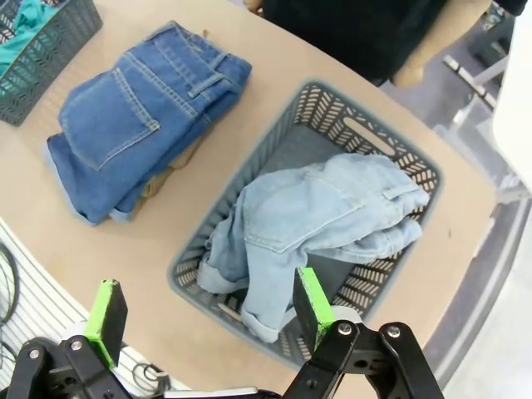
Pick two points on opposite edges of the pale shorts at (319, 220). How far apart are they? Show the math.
True span ≈ 28.6 cm
Endpoints: (217, 294), (397, 165)
Span in pixels = sqrt((397 - 217)^2 + (294 - 165)^2) = 221 px
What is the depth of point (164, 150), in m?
0.38
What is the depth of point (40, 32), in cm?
33.8
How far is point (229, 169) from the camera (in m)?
0.45
